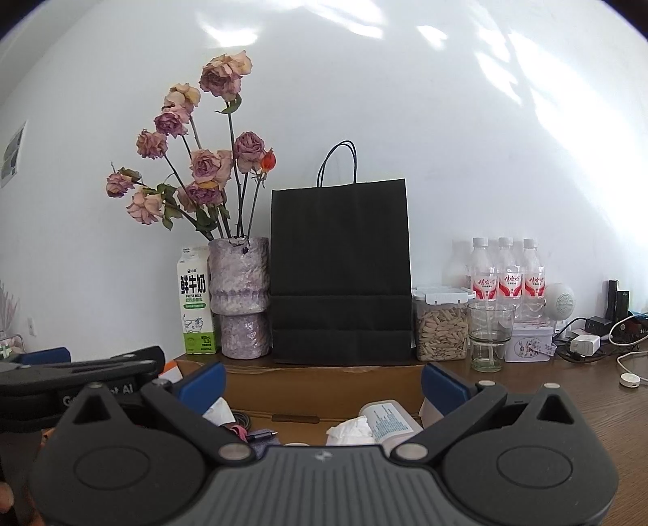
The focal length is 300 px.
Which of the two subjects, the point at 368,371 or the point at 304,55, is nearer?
the point at 368,371

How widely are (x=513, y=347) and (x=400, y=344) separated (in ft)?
0.692

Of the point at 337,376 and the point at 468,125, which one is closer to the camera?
the point at 337,376

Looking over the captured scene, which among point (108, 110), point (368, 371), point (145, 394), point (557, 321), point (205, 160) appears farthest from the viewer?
point (108, 110)

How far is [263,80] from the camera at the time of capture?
600 millimetres

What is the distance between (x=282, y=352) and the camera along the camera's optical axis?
552mm

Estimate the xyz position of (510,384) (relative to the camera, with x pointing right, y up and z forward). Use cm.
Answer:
(28.2, -14.0, 37.8)

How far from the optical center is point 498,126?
521 millimetres

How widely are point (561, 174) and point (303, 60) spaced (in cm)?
67.9

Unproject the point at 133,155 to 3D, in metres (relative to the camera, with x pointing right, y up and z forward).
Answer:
(-0.562, 0.403, 0.692)

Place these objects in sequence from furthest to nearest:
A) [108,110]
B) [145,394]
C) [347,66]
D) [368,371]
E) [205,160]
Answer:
1. [108,110]
2. [347,66]
3. [205,160]
4. [368,371]
5. [145,394]

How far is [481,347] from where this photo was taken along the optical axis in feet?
1.498

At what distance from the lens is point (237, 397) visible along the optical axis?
352 millimetres

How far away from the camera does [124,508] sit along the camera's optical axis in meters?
0.032

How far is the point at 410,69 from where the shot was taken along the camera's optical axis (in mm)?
538

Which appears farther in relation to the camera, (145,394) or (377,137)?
(377,137)

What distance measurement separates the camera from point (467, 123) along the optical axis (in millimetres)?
536

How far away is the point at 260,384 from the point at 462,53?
830 mm

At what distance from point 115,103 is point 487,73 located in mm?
1124

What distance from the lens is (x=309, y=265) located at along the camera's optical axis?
1.754 feet

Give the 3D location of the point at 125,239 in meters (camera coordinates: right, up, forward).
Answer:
(-0.578, 0.153, 0.730)

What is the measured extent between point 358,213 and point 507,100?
0.493m

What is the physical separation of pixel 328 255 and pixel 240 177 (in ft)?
0.793
